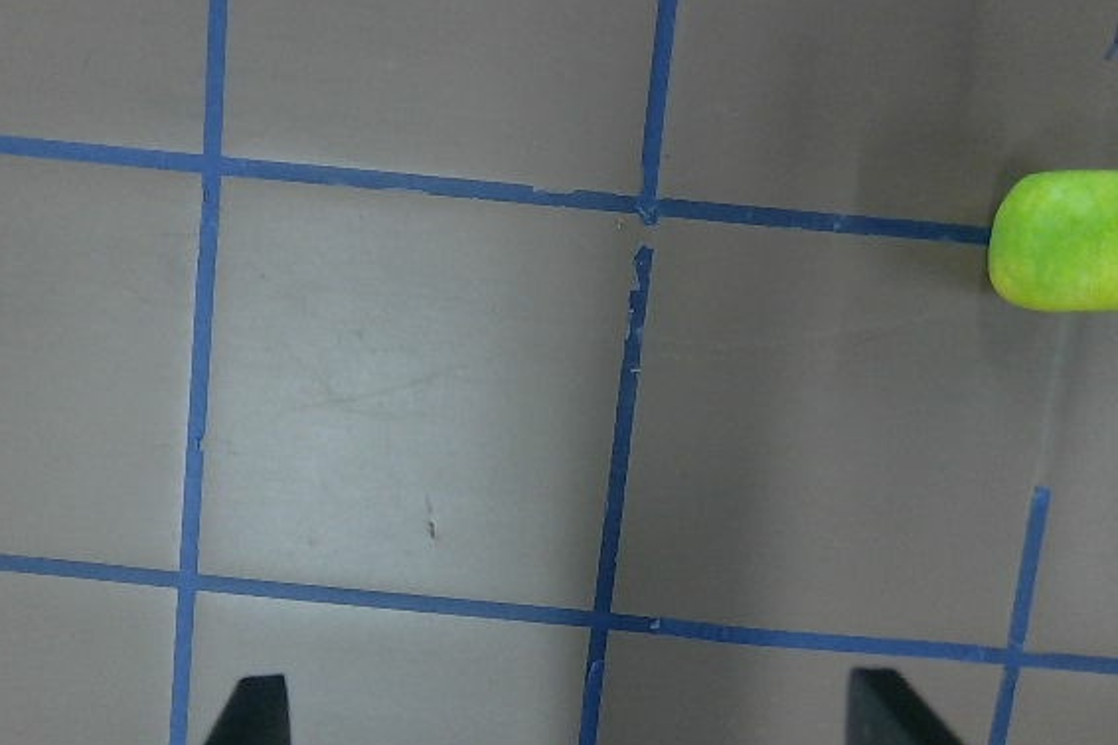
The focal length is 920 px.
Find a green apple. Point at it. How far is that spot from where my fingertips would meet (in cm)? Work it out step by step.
Where the fingertips would meet: pixel (562, 692), depth: about 16.0 cm
Green apple: pixel (1053, 232), depth: about 43.5 cm
Ahead = object depth - fingertip depth = 43.5 - 16.0 = 27.5 cm
Right of the fingertips: about 25.5 cm
Down from the fingertips: about -12.0 cm
Straight-line distance = sqrt(ahead^2 + right^2 + down^2) = sqrt(27.5^2 + 25.5^2 + (-12.0)^2) = 39.4 cm
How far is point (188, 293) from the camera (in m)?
0.506
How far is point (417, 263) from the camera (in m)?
0.502
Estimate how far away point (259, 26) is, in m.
0.487
